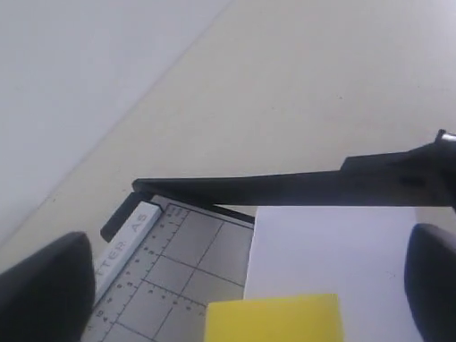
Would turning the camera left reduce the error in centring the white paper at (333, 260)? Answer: no
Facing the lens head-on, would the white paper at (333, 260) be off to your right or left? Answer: left
